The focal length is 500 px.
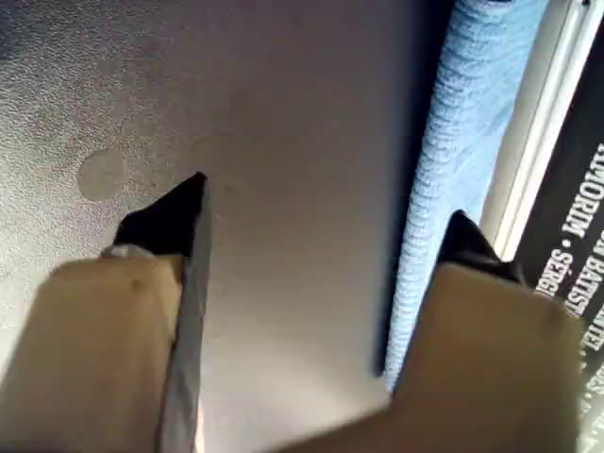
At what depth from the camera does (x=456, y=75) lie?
8.79 inches
